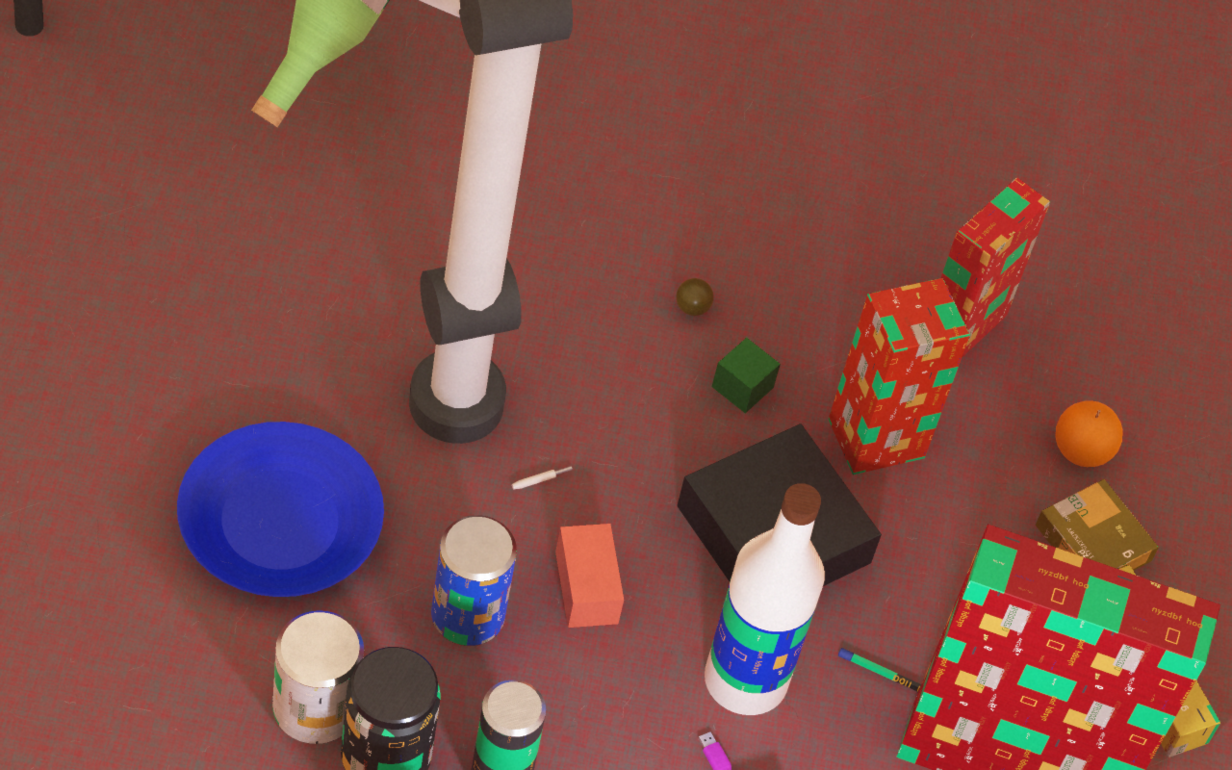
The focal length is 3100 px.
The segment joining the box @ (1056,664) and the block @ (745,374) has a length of 0.5 meters.
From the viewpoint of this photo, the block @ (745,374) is 2.9 meters away.
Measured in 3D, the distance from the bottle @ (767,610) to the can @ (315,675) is 0.4 meters.
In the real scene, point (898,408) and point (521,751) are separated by 0.5 meters, point to point.
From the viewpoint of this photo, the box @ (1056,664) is 2.5 meters away.
